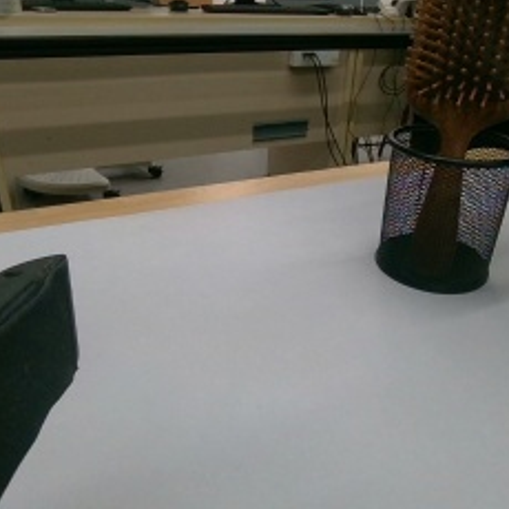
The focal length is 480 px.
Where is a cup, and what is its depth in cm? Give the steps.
Pixel: (441, 220)
Edges: (386, 204), (503, 215)
Apparent span = √((503 - 386)² + (215 - 204)²) = 118 px
True span ≈ 7.5 cm
Depth = focal length · true span / apparent span = 480 · 7.5 / 118 = 30.5 cm
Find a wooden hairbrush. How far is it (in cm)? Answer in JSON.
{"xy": [470, 69], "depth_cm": 31.8}
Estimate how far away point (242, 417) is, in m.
0.233
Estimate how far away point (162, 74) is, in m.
1.402
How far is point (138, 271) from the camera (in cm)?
35.2
